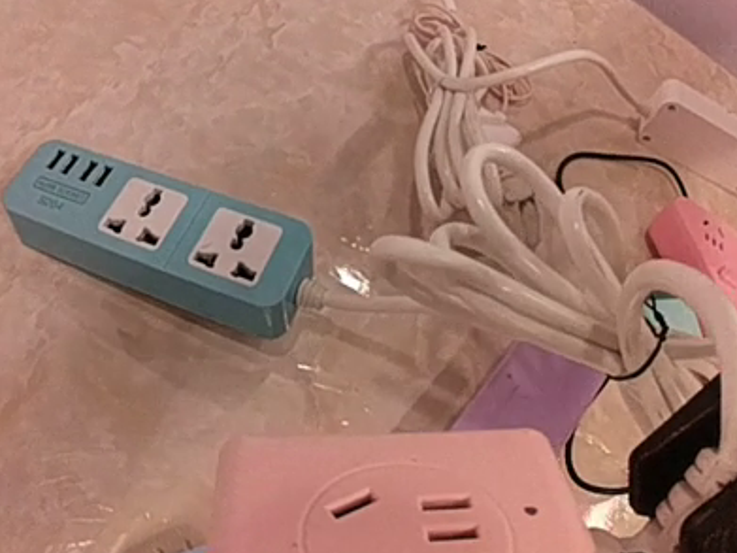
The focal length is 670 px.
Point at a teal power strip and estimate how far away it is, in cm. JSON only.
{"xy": [225, 259], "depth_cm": 29.0}
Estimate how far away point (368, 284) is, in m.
0.36
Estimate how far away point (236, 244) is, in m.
0.29
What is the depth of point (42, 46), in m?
0.38
